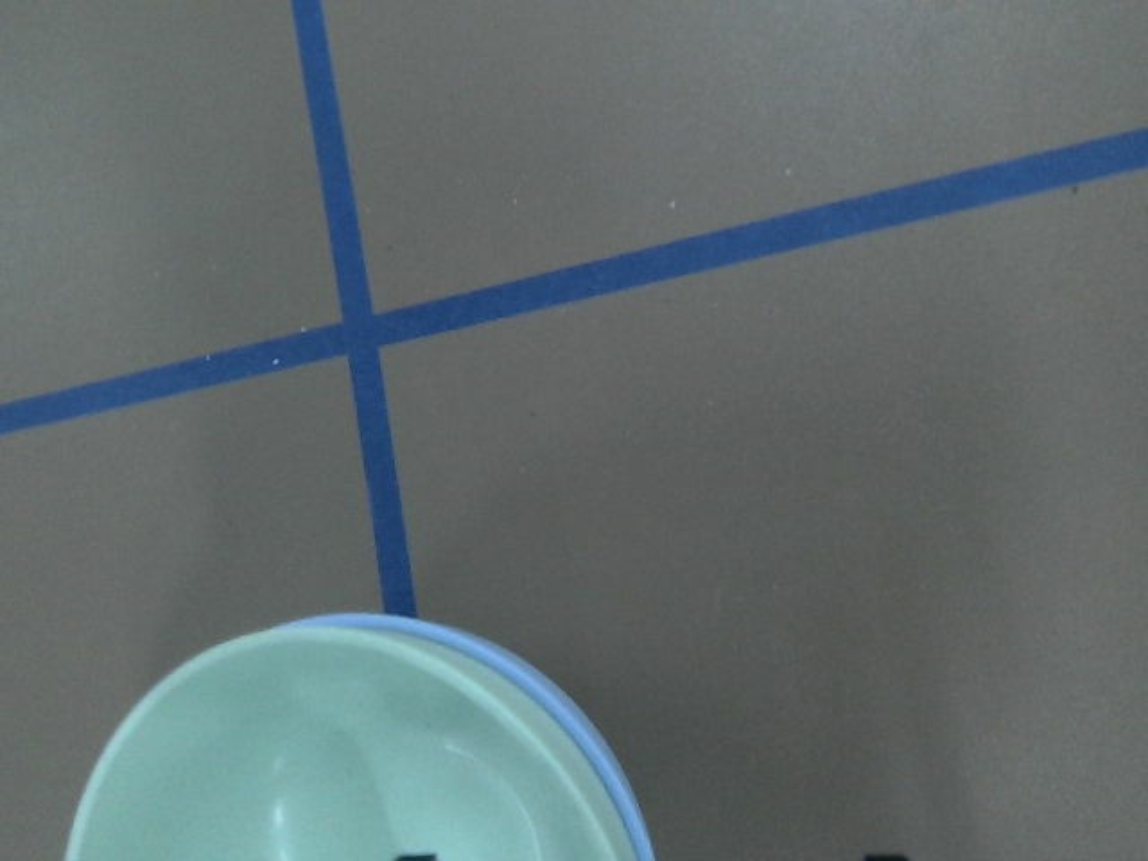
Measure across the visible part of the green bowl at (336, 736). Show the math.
Actual size: about 11.3 cm
Opposite edges: (113, 738), (600, 738)
Size in the image = 600 - 113 = 487 px
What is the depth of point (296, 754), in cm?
21.9
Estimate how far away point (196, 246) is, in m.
0.263
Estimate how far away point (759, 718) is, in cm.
21.9
